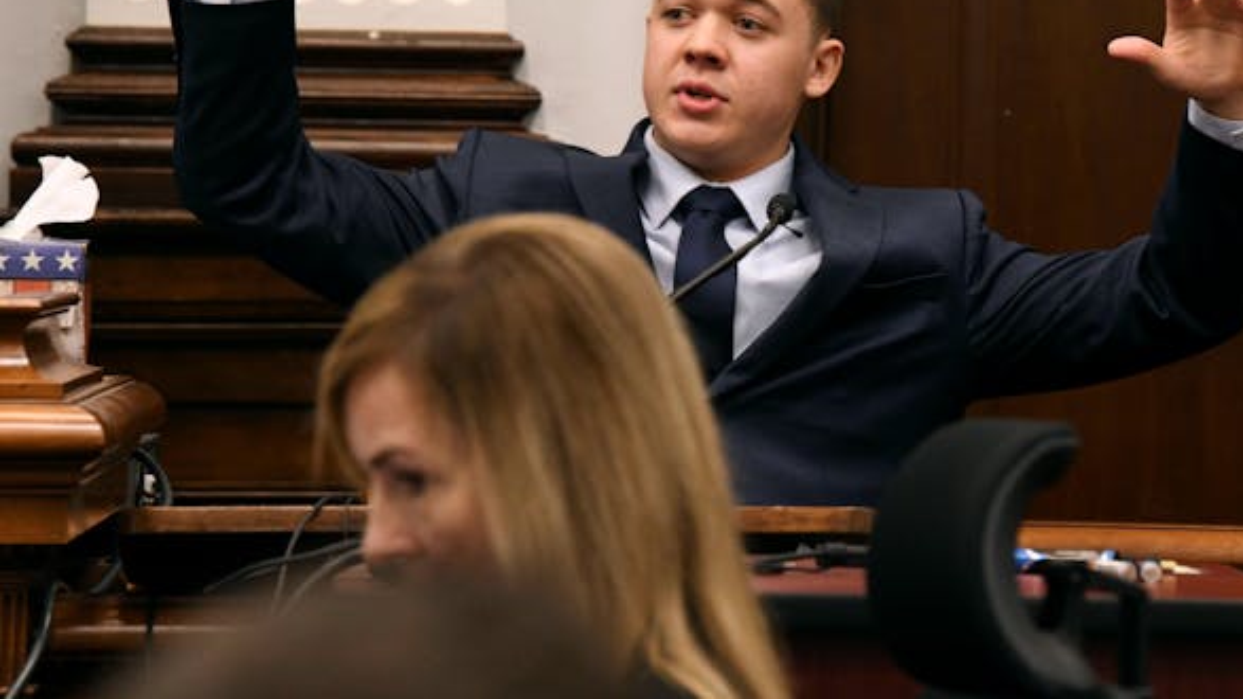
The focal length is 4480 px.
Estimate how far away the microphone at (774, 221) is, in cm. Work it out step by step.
Edge pixels: (677, 304), (794, 196)
Physical size parallel to the image plane ≈ 16.0 cm
Apparent size = √((794 − 677)² + (304 − 196)²) = 159 px
Distance from the camera = focal length × physical size / apparent size = 4480 × 16.0 / 159 = 450.8 cm
